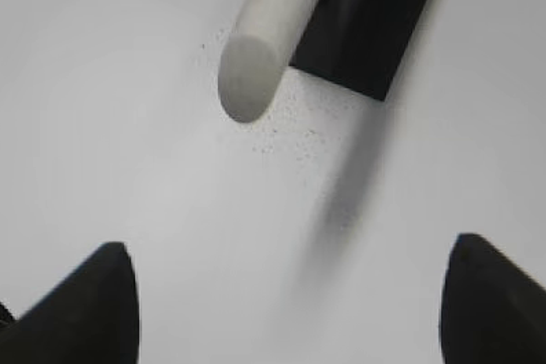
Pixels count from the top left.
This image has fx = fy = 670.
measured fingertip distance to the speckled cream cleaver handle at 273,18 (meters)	0.096
